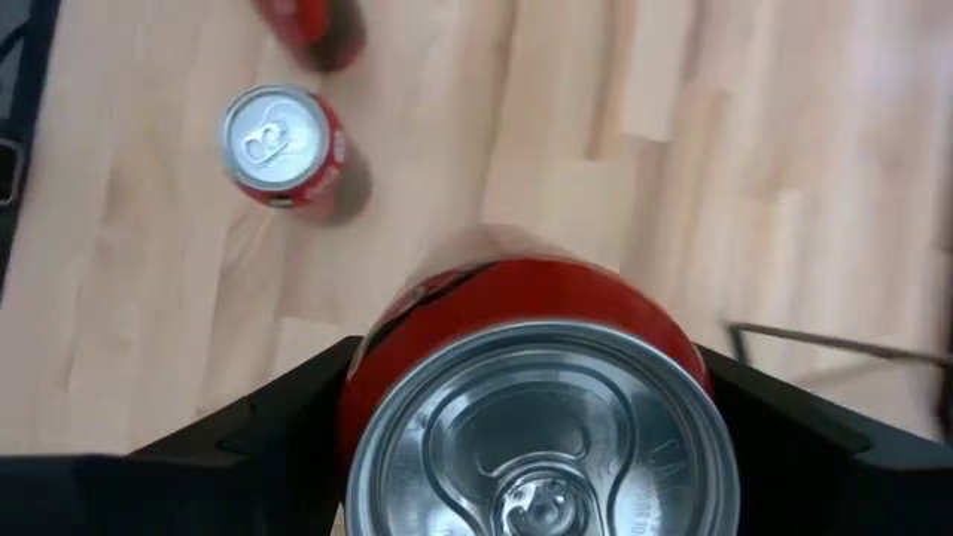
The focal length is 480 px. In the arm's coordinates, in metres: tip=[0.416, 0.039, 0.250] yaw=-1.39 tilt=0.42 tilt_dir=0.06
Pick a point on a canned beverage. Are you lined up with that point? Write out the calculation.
Canned beverage: pixel (530, 425)
Spot straight below the gripper: (518, 353)
Gap right in the picture ~ -0.003 m
Gap up in the picture ~ -0.008 m
Picture right, in the arm's axes = (cos(yaw), sin(yaw)) = (cos(-1.39), sin(-1.39)) = (0.180, -0.984)
Picture up, in the arm's axes = (-sin(yaw), cos(yaw)) = (0.984, 0.180)
Move = gap right * picture right + gap up * picture up = -0.003 * (0.180, -0.984) + (-0.008) * (0.984, 0.180) = (-0.008, 0.002) m
Target = tip + move = (0.416, 0.039) + (-0.008, 0.002) = (0.408, 0.041) m
Distance to move = sqrt((-0.008)**2 + 0.002**2) = 0.008 m
Lined up (within 0.02 m)? 0.008 < 0.02, so yes
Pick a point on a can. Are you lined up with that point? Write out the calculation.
Can: pixel (319, 29)
Spot straight below the gripper: (518, 353)
Gap right in the picture ~ -0.098 m
Gap up in the picture ~ 0.183 m
Picture right, in the arm's axes = (cos(yaw), sin(yaw)) = (cos(-1.39), sin(-1.39)) = (0.180, -0.984)
Picture up, in the arm's axes = (-sin(yaw), cos(yaw)) = (0.984, 0.180)
Move = gap right * picture right + gap up * picture up = -0.098 * (0.180, -0.984) + 0.183 * (0.984, 0.180) = (0.162, 0.129) m
Target = tip + move = (0.416, 0.039) + (0.162, 0.129) = (0.578, 0.168) m
Distance to move = sqrt(0.162**2 + 0.129**2) = 0.207 m
Lined up (within 0.02 m)? 0.207 >= 0.02, so no
